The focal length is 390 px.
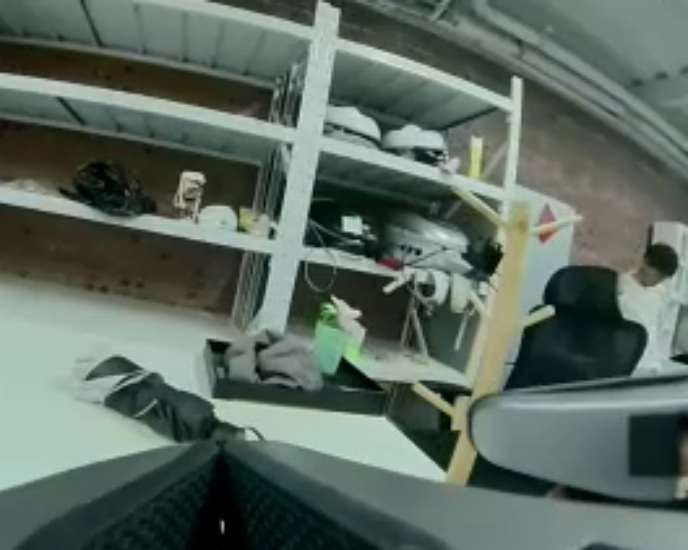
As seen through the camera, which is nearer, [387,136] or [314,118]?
[314,118]

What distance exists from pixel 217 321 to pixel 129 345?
1.142 metres

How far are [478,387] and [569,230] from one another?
205.5 cm

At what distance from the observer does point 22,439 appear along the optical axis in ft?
0.981

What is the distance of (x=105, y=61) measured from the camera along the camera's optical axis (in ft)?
5.189

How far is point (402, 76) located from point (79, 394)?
1.722 m

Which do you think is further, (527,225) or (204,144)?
(204,144)

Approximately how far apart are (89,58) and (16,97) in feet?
2.111

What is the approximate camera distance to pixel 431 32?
7.761 feet

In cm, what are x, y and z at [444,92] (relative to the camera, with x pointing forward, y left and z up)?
(175.7, -48.9, 81.4)

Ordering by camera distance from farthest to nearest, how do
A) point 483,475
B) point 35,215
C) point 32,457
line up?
point 35,215 → point 483,475 → point 32,457

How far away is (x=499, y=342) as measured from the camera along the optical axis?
38.7 cm

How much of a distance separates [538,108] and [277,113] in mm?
2049

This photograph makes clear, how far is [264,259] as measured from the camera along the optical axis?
197.4 cm

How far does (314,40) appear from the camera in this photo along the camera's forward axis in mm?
1385

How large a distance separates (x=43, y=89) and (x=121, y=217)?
1.813 ft

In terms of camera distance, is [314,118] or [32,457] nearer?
[32,457]

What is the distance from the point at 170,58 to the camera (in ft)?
5.518

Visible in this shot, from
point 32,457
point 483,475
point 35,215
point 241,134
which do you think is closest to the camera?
point 32,457

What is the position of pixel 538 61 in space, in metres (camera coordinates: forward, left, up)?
(2.396, -1.327, 1.327)

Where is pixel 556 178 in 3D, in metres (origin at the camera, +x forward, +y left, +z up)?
(2.948, -1.621, 0.687)

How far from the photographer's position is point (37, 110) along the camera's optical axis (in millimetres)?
1313

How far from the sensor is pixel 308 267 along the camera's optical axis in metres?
2.156
